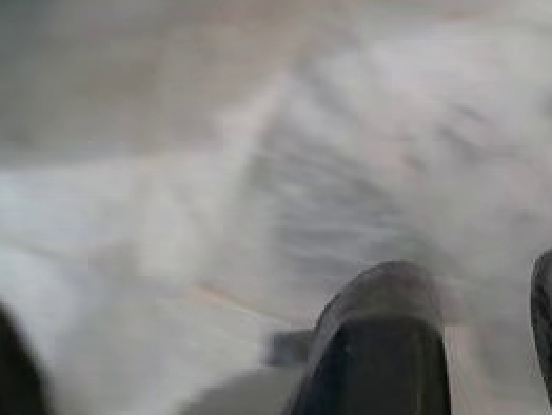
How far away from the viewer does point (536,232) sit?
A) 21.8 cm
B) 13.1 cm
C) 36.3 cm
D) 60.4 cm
D
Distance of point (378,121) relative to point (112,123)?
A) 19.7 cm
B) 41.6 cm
A
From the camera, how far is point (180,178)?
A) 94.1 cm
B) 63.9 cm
B
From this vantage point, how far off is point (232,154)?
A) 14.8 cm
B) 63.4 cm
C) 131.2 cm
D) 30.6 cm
B
